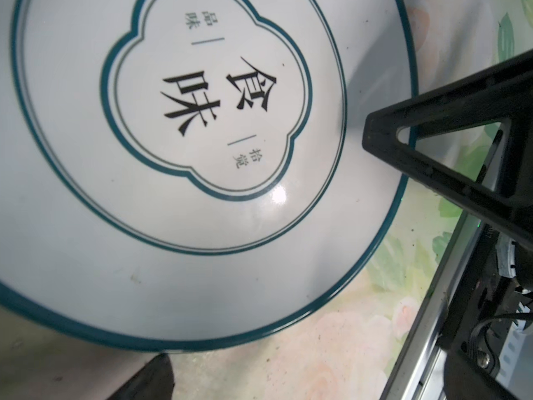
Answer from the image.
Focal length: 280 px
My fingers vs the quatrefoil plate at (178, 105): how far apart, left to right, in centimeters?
4.7 centimeters left

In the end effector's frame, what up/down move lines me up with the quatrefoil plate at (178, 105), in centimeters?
7.2 centimeters up

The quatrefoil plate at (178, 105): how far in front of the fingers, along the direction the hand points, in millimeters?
48 millimeters

